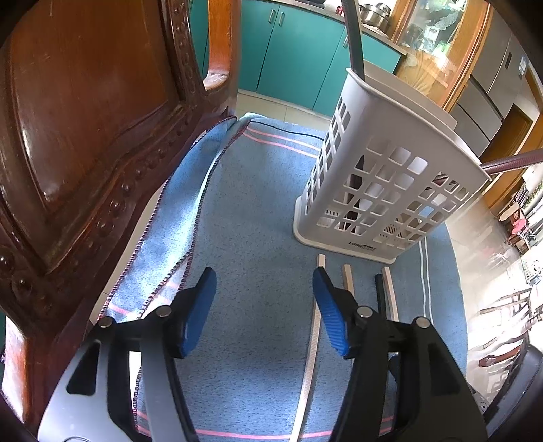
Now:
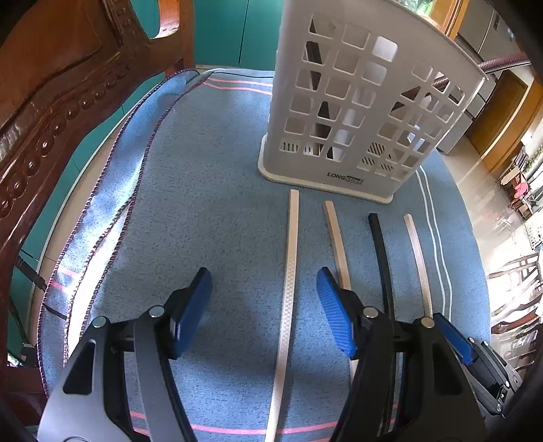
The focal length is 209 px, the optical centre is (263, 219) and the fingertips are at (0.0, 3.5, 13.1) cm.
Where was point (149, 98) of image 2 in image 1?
[195, 146]
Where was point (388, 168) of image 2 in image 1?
[397, 241]
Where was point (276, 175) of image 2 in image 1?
[307, 239]
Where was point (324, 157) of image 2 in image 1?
[349, 232]
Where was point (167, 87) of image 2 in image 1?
[210, 133]
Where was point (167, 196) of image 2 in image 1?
[220, 253]
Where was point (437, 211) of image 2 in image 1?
[430, 268]
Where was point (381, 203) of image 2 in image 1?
[386, 264]
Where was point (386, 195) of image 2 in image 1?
[391, 258]
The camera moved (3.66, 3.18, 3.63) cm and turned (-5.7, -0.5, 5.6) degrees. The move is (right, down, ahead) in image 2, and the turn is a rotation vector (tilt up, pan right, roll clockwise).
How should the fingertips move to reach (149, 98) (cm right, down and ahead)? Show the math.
In image 1: (195, 146)
Lens distortion: too large to triangulate
Depth by eye ≈ 16.7 cm
Right of the camera ≈ -11.8 cm
Down from the camera ≈ -12.5 cm
Offset = (right, down, depth) − fingertips = (-11.8, -12.5, 16.7) − (0.0, 3.5, 13.1) = (-11.8, -16.0, 3.6) cm
Is that point where the fingertips would close? no
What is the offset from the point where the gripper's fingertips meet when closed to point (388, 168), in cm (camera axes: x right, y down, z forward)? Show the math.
In image 1: (397, 241)
Lens distortion: too large to triangulate
Depth by eye ≈ 14.3 cm
Right of the camera ≈ 10.1 cm
Down from the camera ≈ -4.1 cm
Offset = (right, down, depth) − fingertips = (10.1, -4.1, 14.3) − (0.0, 3.5, 13.1) = (10.1, -7.6, 1.2) cm
Is that point where the fingertips would close? no
